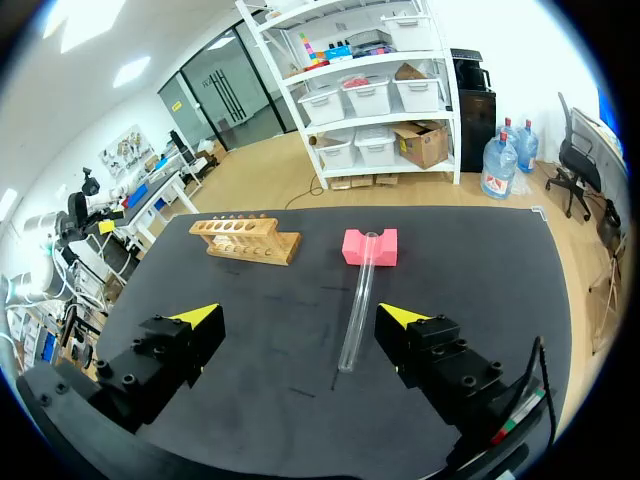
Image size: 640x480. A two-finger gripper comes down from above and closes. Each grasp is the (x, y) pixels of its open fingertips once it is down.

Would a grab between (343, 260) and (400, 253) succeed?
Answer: Yes

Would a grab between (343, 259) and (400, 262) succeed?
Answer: Yes

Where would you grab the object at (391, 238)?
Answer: [[341, 263], [398, 269]]

